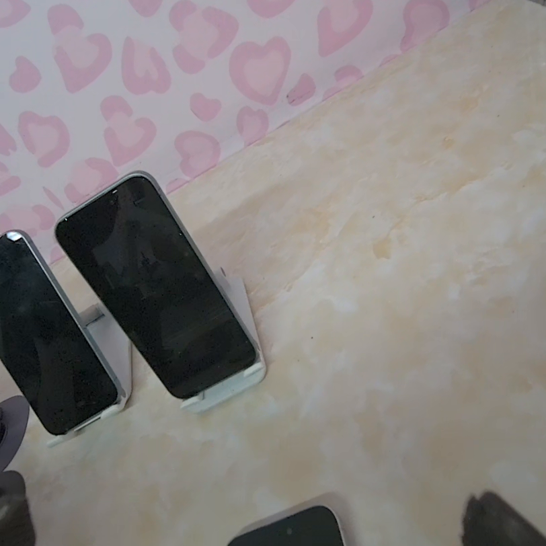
Give me the longest visible dimension of the dark phone located at [124, 240]. Give it in cm. Answer in JSON.
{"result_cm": 14.3}
Determine the distance from the dark phone located at [124, 240] to the white stand located at [231, 386]. Give it in cm. Answer in JSON.
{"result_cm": 12.2}
Please report the distance between the lens and the dark phone located at [124, 240]. Give it in cm. Answer in JSON.
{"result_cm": 28.0}
gripper aperture needed for the dark phone located at [124, 240]? Give it in cm. Answer in JSON.
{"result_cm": 6.9}
Let me know the depth of the white stand located at [231, 386]. Give it in cm. Answer in JSON.
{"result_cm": 32.2}
